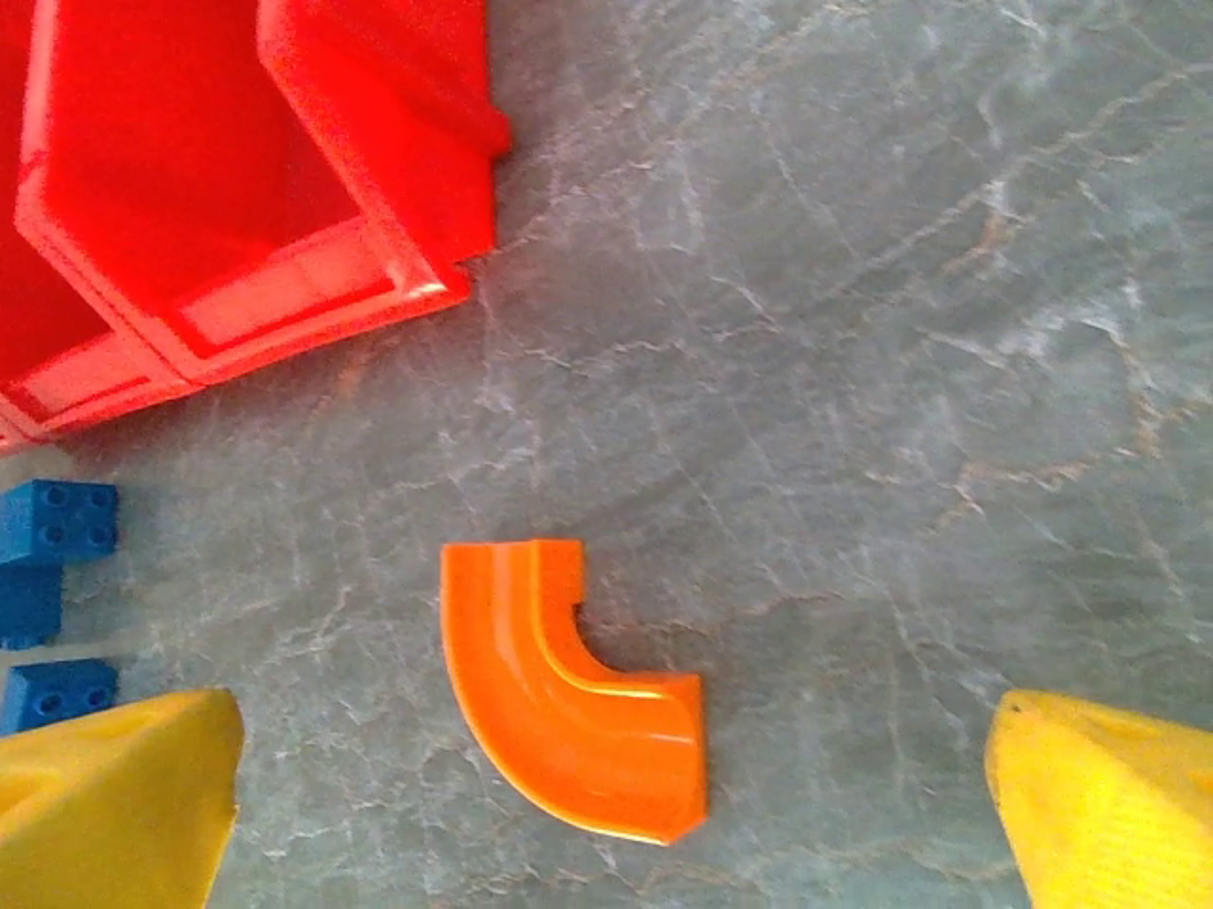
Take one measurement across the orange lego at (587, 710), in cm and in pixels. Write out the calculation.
Physical span ≈ 8.9 cm
Opposite edges: (444, 549), (692, 828)
Span in the image = √((692 - 444)² + (828 - 549)²) = 373 px
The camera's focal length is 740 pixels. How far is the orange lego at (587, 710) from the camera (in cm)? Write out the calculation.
Distance from the camera = focal length × physical span / span in the image = 740 × 8.9 / 373 = 17.7 cm
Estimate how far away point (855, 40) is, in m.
0.168
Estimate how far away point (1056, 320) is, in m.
0.140
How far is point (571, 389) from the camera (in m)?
0.200
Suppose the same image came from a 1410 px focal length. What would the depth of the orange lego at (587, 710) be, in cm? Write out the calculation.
Distance from the camera = focal length × physical span / span in the image = 1410 × 8.9 / 373 = 33.6 cm
